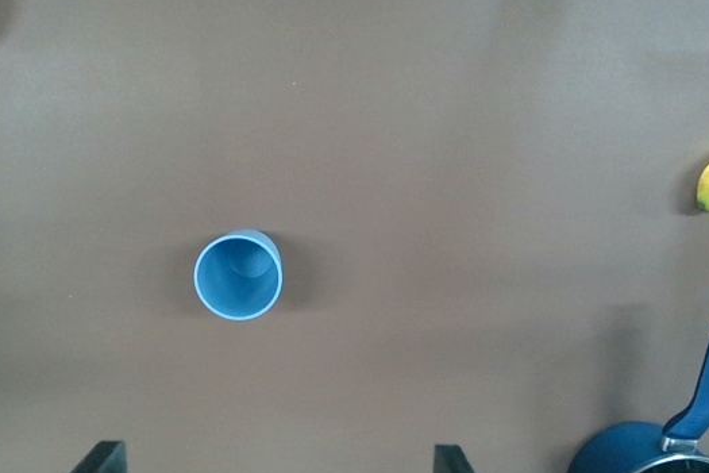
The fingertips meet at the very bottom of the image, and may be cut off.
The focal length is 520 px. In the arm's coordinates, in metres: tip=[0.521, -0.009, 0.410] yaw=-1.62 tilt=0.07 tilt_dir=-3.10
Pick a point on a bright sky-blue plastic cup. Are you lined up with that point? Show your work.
Bright sky-blue plastic cup: pixel (239, 268)
Spot straight below the gripper: (303, 251)
Offset right in the image ≈ -0.068 m
Offset up in the image ≈ -0.016 m
Image right, in the arm's axes = (cos(yaw), sin(yaw)) = (cos(-1.62), sin(-1.62)) = (-0.049, -0.999)
Image up, in the arm's axes = (-sin(yaw), cos(yaw)) = (0.999, -0.049)
Move = offset right · image right + offset up · image up = -0.068 · (-0.049, -0.999) + (-0.016) · (0.999, -0.049) = (-0.013, 0.069) m
Target = tip + move = (0.521, -0.009) + (-0.013, 0.069) = (0.508, 0.060) m
Length of the move = √((-0.013)² + 0.069²) = 0.070 m
Lined up (within 0.02 m)? 0.070 ≥ 0.02, so no
